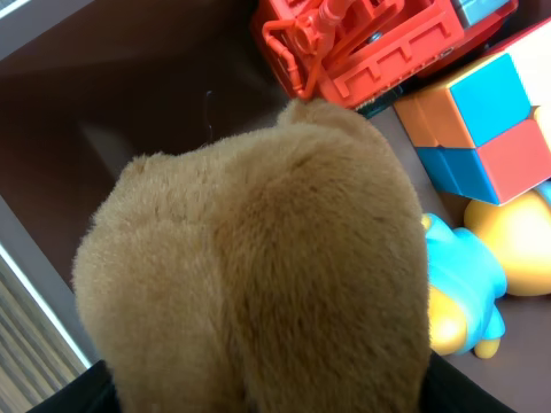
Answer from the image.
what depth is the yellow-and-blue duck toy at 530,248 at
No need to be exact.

I'd say 15 centimetres.

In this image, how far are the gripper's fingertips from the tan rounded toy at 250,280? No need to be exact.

Distance is 4 centimetres.

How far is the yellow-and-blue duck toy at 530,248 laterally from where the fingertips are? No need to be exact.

It's 10 centimetres to the right.

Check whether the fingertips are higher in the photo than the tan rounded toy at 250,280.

No.

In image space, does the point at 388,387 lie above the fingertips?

No.

